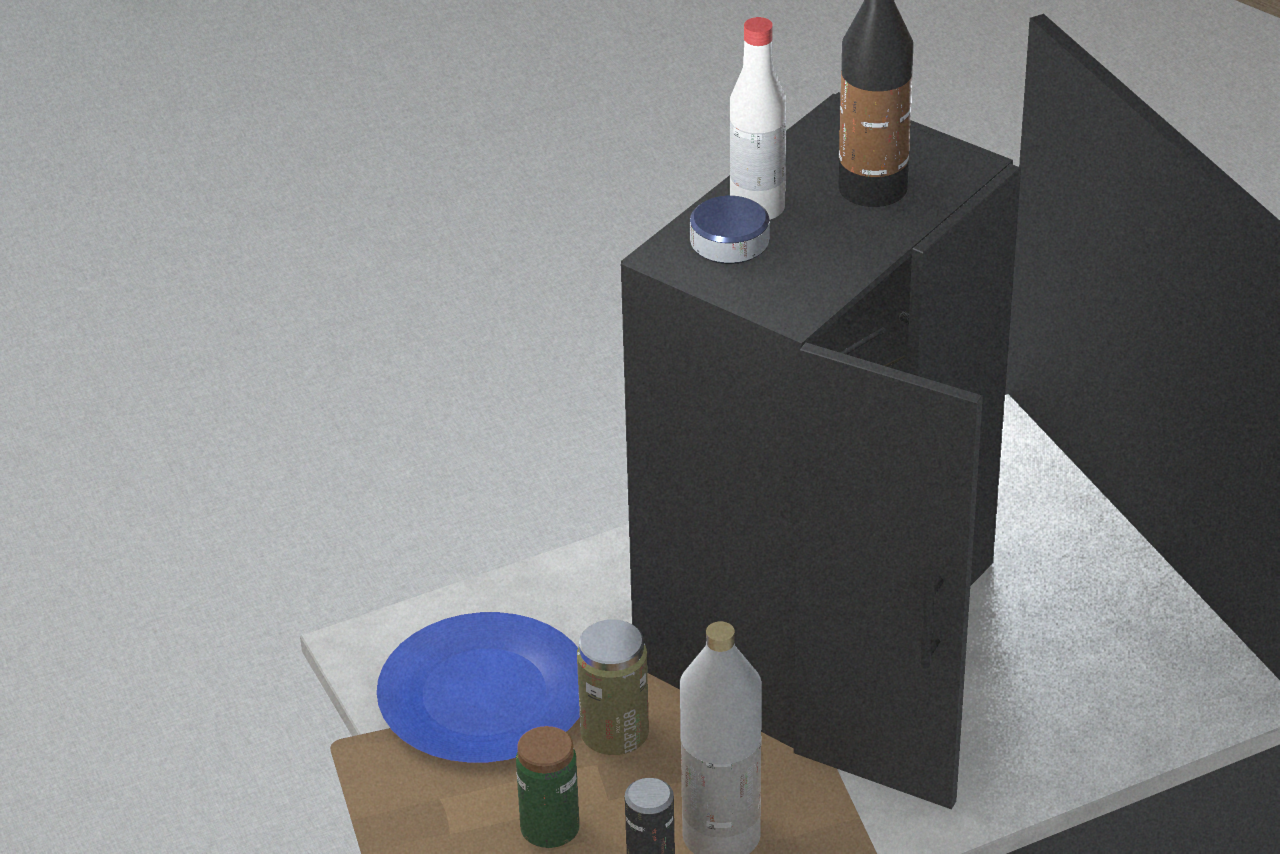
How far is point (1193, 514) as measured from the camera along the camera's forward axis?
3.657 meters

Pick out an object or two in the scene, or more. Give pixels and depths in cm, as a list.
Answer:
- jar (613, 687): 343.9 cm
- bottle (758, 123): 322.7 cm

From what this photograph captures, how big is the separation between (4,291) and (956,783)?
2.756 meters

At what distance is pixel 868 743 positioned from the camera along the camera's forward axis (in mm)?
3437

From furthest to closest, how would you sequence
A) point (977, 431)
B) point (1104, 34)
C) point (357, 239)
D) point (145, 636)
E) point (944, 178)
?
point (1104, 34) > point (357, 239) > point (145, 636) > point (944, 178) > point (977, 431)

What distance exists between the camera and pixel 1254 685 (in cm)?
358.3

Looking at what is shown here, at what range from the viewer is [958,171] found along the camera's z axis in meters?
3.372

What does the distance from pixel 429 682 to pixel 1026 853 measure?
1.177m

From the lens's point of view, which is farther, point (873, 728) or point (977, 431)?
point (873, 728)

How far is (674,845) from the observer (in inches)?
131.20

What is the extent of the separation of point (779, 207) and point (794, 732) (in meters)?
0.615

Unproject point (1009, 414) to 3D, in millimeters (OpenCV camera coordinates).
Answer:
(483, -16, 3980)

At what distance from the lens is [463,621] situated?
3.677 m

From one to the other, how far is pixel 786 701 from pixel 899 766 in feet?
0.492

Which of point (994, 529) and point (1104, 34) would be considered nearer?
point (994, 529)

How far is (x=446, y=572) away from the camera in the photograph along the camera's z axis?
16.398ft

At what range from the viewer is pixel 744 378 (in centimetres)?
322.5

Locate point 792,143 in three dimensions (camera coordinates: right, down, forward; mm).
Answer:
(171, -319, 3422)
